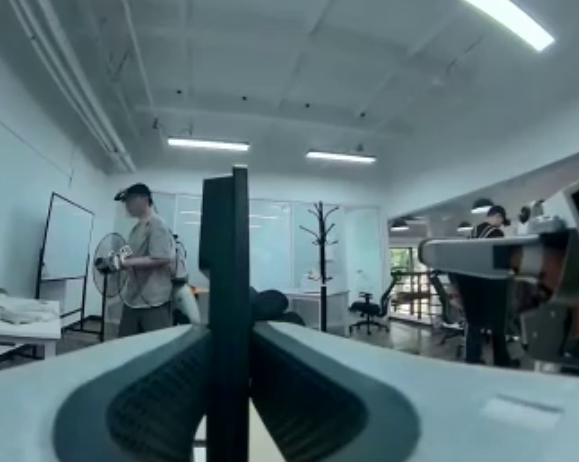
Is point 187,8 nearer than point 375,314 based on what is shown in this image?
Yes

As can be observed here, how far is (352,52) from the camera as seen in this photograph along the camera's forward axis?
295.6 cm

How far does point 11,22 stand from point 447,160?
605.0 cm

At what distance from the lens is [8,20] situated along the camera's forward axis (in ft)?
3.37

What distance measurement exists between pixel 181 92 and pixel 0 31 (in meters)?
2.71

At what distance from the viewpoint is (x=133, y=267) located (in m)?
1.63

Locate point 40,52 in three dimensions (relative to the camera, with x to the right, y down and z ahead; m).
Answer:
(-1.921, -1.401, 1.284)

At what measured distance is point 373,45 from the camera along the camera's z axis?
3.01m

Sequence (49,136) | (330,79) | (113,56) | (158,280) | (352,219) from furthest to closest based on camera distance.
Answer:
(352,219)
(330,79)
(113,56)
(49,136)
(158,280)

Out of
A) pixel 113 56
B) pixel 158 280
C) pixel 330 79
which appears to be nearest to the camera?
pixel 158 280

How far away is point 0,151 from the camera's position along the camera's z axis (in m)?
1.38

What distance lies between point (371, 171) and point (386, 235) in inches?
55.79

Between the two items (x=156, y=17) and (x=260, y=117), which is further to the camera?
(x=260, y=117)

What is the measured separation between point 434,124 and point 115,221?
594.8 cm

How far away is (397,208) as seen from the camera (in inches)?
225.31

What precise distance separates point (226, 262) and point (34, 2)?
2397mm

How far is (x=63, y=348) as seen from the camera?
7.388ft

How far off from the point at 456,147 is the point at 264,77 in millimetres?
3358

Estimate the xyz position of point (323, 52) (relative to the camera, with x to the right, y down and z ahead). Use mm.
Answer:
(491, -2115, 2894)

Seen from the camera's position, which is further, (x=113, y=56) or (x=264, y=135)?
(x=264, y=135)

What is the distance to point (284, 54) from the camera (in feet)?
10.02

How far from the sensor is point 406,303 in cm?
561.1

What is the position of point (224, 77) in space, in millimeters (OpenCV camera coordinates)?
(-851, -2176, 3388)
